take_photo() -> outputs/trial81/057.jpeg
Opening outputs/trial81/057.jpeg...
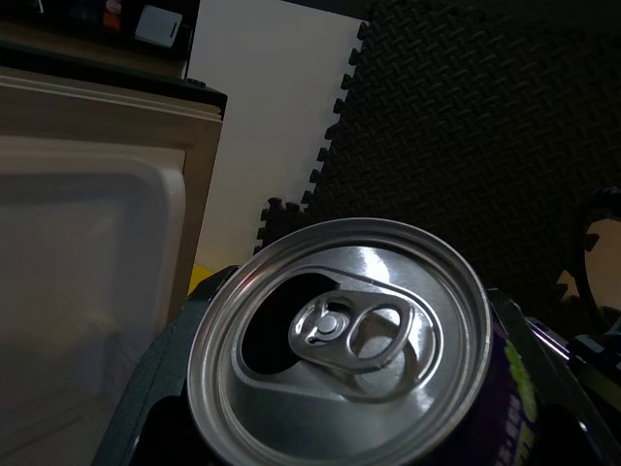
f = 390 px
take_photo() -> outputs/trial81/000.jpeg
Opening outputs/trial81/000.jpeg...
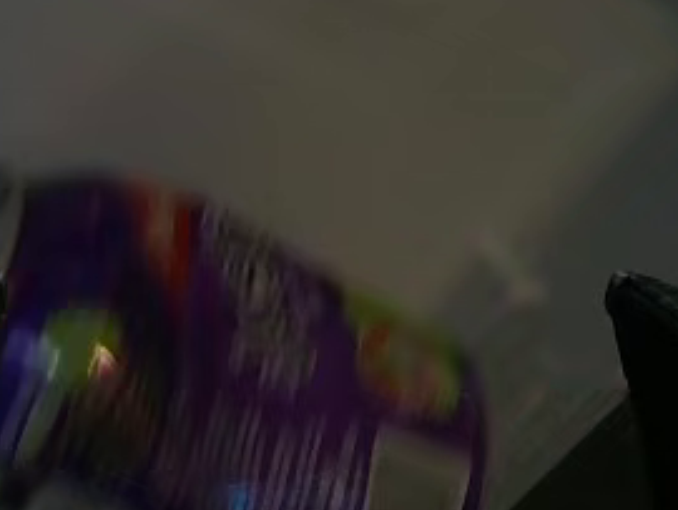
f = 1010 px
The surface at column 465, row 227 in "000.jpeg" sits 29.4 cm from the camera.
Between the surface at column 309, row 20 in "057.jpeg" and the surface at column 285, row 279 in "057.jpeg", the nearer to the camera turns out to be the surface at column 285, row 279 in "057.jpeg".
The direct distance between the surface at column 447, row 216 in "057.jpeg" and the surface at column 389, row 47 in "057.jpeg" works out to 37.8 cm.
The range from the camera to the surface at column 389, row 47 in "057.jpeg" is 81.9 cm.
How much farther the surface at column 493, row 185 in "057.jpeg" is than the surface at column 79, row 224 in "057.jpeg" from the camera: 48.7 cm.
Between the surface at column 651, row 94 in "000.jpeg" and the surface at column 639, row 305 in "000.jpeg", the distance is 22.8 cm.
